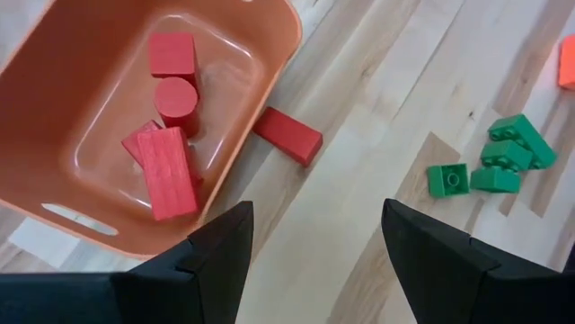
If the robot picked up the orange bin at pixel (78, 84), which horizontal direction would it need to carry it to reach the red block at pixel (282, 130)?
right

Does forward motion of 30cm put the gripper's fingertips on the near side of the point level with the green block at pixel (447, 180)? Yes or no?
no

For the green block at pixel (447, 180) to reach the red block at pixel (282, 130), which vertical direction in the image does it need to move?
up

Where is the green block at pixel (447, 180) relative to the orange bin at pixel (78, 84) in the image, left or right?
right

Starting from the green block at pixel (447, 180), which way in the image do you go to reach the orange bin at pixel (78, 84): up or down?
up

